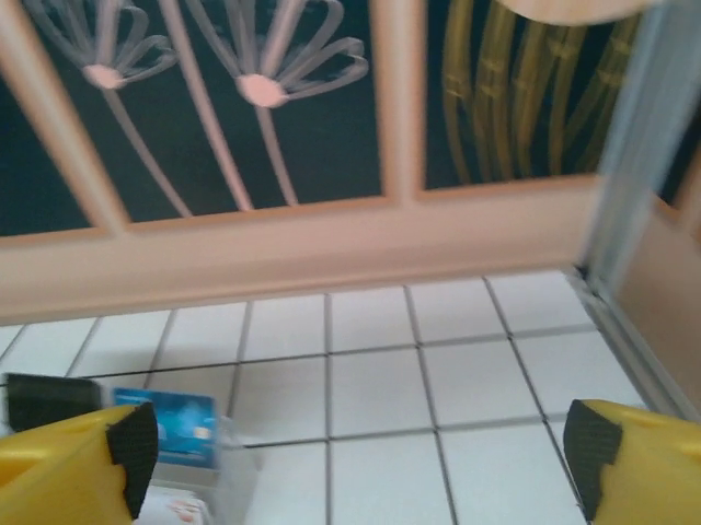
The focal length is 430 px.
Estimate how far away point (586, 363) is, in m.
0.433
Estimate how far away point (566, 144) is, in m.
0.472
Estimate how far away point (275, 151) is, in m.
0.466
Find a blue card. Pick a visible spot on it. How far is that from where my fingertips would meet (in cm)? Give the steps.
Where the fingertips would meet: at (359, 426), depth ≈ 9.3 cm
Blue card: at (186, 416), depth ≈ 31.8 cm
Forward = object depth - fingertip depth = 31.8 - 9.3 = 22.5 cm
Right of the fingertips ≈ -12.3 cm
Down from the fingertips ≈ 7.6 cm
Distance = sqrt(forward^2 + right^2 + down^2) = sqrt(22.5^2 + (-12.3)^2 + 7.6^2) = 26.7 cm
